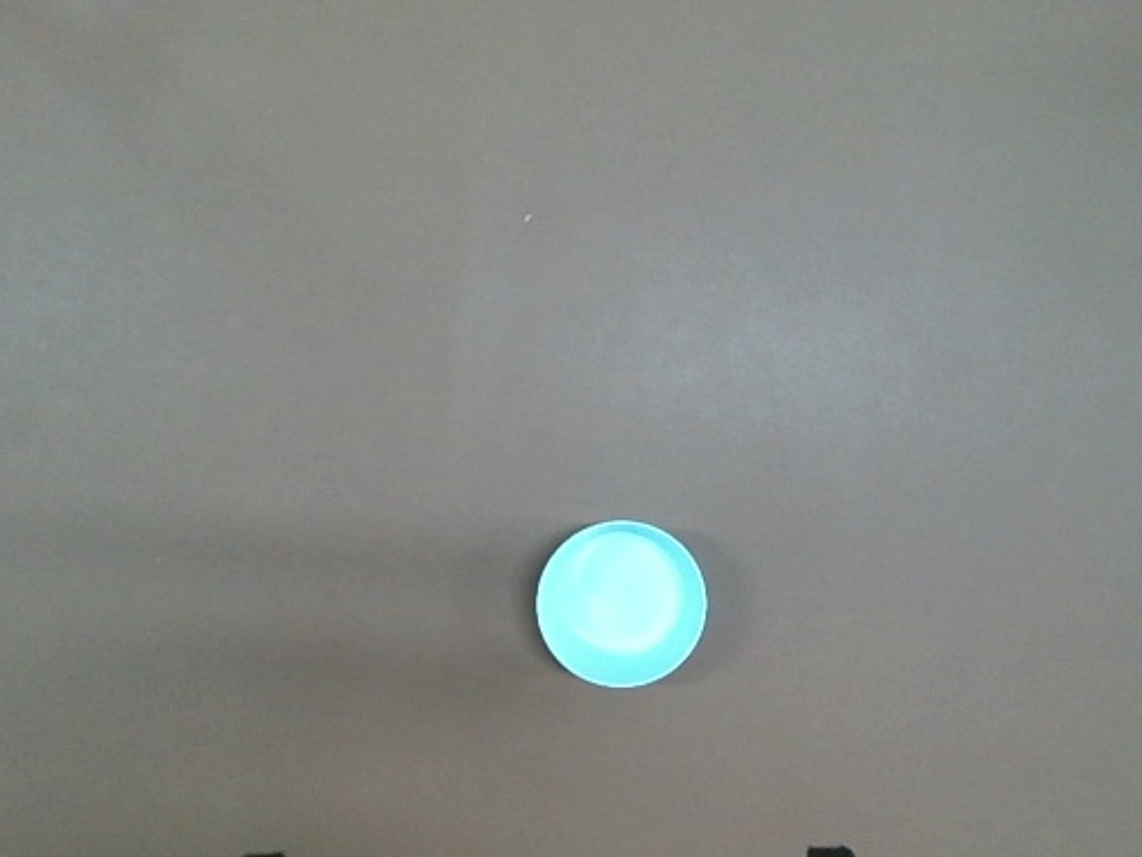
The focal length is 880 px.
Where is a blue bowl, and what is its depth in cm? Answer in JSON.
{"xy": [623, 604], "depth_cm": 65.1}
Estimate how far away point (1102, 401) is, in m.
0.638
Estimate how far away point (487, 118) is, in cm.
61.6
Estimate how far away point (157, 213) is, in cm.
62.7
